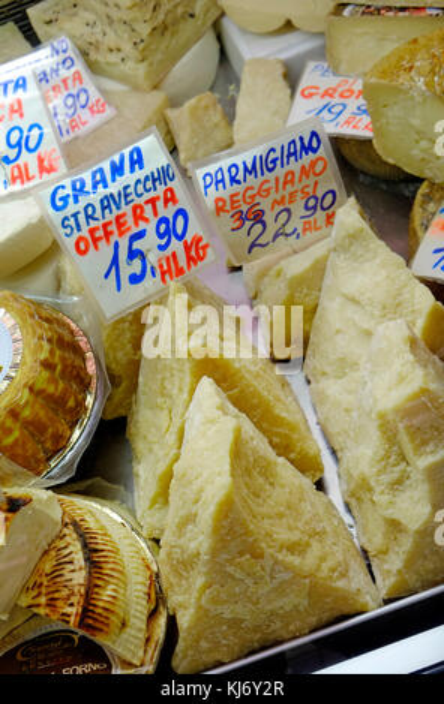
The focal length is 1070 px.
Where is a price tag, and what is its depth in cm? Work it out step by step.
Pixel: (128, 225)
Edges: (111, 156), (146, 301)
Size in the image = √((146 - 111)² + (301 - 156)²) = 149 px
Actual size ≈ 11.7 cm
Depth = focal length × actual size / size in the image = 1070 × 11.7 / 149 = 84.0 cm
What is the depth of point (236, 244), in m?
0.888
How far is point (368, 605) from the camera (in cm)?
75.6
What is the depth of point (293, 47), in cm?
107.0
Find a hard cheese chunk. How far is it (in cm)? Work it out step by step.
Pixel: (249, 542)
Edges: (204, 381), (276, 638)
Size in the image = √((276 - 204)² + (638 - 381)²) = 267 px
Actual size ≈ 18.5 cm
Depth = focal length × actual size / size in the image = 1070 × 18.5 / 267 = 74.1 cm
